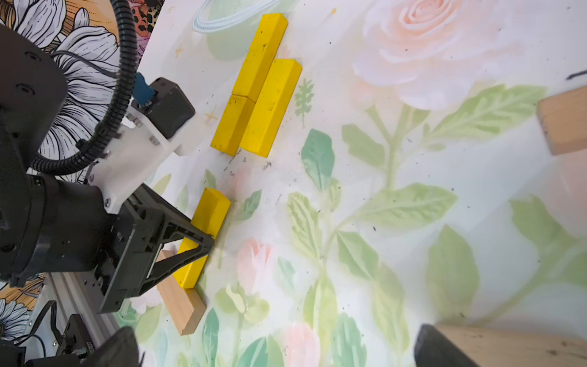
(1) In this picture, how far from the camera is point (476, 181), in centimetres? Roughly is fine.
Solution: Approximately 17cm
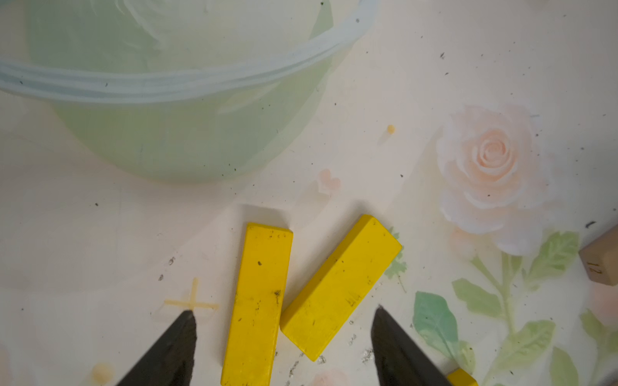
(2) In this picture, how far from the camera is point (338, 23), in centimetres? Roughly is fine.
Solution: Approximately 19cm
